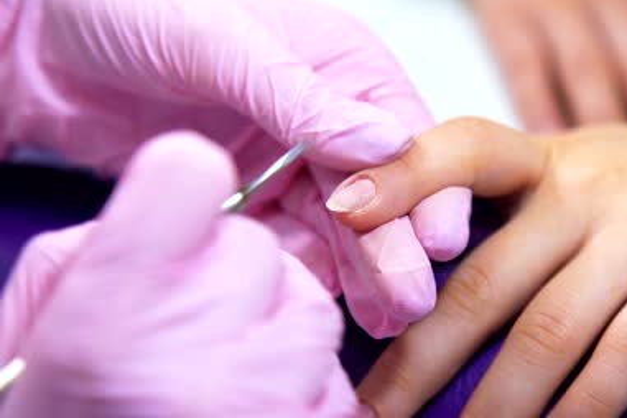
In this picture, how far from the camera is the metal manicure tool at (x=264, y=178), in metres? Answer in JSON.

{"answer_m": 0.336}

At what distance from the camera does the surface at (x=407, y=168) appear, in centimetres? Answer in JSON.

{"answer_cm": 34.6}

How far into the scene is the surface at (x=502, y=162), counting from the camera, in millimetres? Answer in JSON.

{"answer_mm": 371}

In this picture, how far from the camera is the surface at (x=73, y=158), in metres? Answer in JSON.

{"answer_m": 0.423}

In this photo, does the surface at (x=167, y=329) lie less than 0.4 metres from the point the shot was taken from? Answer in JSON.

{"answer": true}

